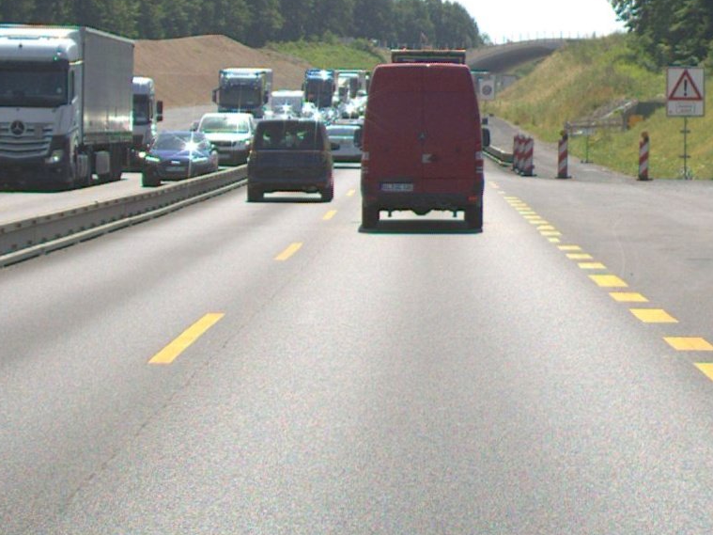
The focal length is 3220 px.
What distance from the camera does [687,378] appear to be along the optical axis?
20.3 metres

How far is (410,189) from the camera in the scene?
164ft

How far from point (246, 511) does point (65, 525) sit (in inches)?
33.1

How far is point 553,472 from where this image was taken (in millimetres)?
14840

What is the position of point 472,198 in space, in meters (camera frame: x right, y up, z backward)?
(1.81, 1.06, -50.02)

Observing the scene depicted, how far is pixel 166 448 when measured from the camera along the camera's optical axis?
15.7 meters

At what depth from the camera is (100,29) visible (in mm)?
79925

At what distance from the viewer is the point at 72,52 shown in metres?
78.4

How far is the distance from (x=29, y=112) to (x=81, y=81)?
1.98m

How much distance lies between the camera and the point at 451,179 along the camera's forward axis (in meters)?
50.1

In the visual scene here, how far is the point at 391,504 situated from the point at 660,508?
1.13m

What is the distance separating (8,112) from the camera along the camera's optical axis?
257 feet

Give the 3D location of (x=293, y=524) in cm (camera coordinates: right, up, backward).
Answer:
(-25, -101, -1279)

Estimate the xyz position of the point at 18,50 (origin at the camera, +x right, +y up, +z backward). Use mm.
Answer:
(-8223, 5248, -78425)

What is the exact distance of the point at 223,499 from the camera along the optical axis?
44.4 feet
